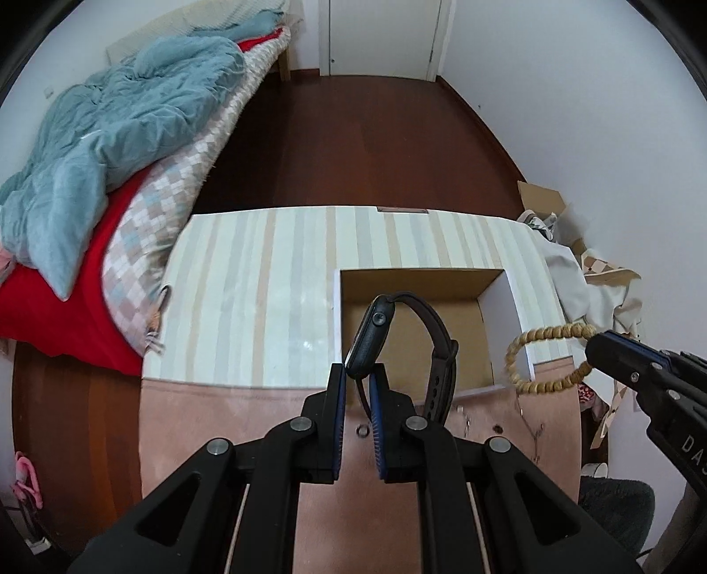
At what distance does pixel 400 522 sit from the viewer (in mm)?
208

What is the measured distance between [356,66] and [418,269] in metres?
2.221

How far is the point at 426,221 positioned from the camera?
364mm

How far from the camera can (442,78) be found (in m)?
1.551

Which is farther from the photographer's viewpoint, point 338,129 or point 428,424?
point 338,129

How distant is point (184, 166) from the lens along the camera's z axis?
41.4 cm

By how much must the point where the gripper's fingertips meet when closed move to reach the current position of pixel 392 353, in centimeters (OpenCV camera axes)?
(4.0, 2.3, 15.4)

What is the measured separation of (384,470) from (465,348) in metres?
0.250

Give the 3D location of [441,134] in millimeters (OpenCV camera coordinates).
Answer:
(474, -912, 1239)

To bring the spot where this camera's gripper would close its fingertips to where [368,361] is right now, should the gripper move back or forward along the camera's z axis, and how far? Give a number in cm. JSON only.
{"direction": "back", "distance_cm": 1.8}

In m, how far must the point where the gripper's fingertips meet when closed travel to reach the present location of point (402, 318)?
0.179

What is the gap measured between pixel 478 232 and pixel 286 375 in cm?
32.5

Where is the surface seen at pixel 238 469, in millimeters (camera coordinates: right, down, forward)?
(-34, 50, 63)

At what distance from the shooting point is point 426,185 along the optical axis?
103.6 centimetres

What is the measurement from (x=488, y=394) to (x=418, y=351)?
0.099 m

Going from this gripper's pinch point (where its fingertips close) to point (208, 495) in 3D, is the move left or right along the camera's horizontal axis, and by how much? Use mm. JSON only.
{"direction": "left", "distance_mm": 36}

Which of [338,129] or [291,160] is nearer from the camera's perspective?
[291,160]

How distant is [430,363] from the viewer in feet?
0.920

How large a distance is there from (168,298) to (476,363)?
0.393 meters

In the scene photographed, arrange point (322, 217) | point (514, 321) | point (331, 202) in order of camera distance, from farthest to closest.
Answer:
point (331, 202) > point (322, 217) > point (514, 321)

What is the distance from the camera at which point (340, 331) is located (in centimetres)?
21.9

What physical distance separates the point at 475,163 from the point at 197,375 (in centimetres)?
141.7

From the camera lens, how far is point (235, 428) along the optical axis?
24.2 cm

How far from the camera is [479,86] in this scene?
114.0cm

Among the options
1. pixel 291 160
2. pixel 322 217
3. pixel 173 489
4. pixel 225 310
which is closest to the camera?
pixel 173 489

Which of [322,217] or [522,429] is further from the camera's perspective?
[322,217]

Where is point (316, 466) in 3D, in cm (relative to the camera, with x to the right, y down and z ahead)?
(-1.1, 4.8, 6.6)
